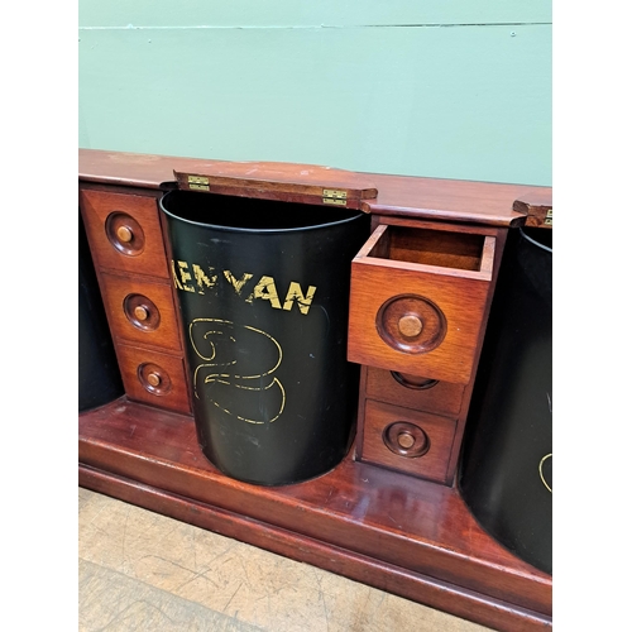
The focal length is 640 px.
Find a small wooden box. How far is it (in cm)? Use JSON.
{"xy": [420, 301], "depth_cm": 81.9}
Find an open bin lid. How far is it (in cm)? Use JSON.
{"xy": [282, 182], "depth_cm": 94.2}
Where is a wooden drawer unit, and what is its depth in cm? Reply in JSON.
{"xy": [138, 293], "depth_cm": 113.7}
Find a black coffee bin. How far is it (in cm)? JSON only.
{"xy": [516, 406], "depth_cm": 91.6}
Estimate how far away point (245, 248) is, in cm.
89.6
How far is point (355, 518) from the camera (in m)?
1.033
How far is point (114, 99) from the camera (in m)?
1.378
